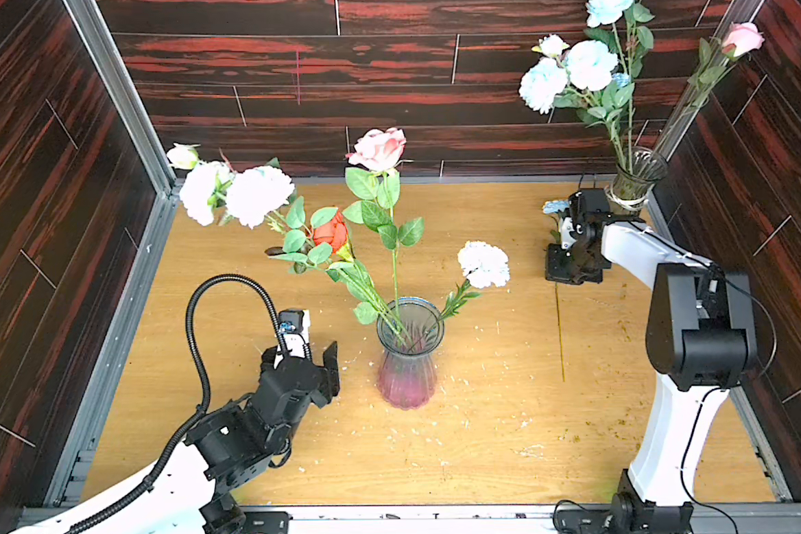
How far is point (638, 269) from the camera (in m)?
0.666
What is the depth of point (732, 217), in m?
0.967
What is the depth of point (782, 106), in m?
0.838
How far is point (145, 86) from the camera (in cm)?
105.1
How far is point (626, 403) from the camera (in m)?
0.889
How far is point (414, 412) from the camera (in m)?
0.866
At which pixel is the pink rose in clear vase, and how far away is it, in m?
(738, 38), 0.864 m
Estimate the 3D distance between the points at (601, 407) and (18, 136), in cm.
104.4
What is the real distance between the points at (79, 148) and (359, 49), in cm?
55.1
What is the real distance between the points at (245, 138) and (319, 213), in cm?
59.1
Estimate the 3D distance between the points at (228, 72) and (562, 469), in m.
0.950
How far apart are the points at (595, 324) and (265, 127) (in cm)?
80.9
